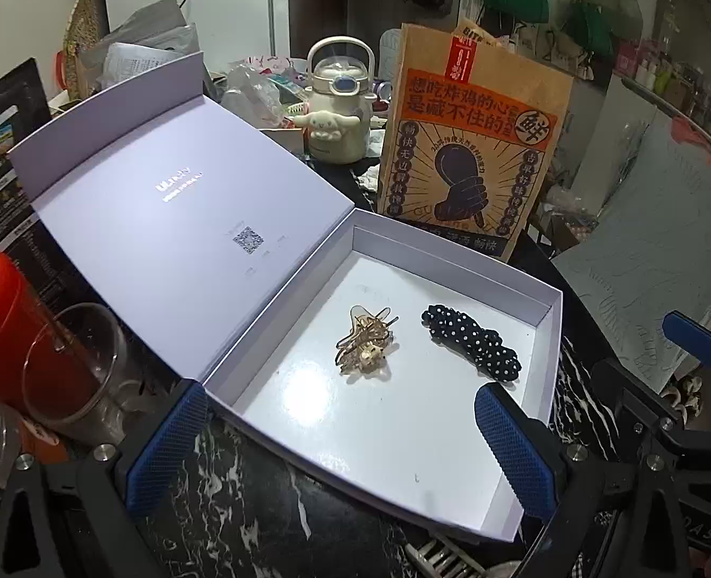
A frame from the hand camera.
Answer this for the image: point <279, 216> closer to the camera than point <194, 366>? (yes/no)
No
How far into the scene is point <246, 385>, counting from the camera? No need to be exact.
That's 10 inches.
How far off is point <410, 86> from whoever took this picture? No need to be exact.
I'd estimate 9 inches.
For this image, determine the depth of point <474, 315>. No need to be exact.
12 inches from the camera.
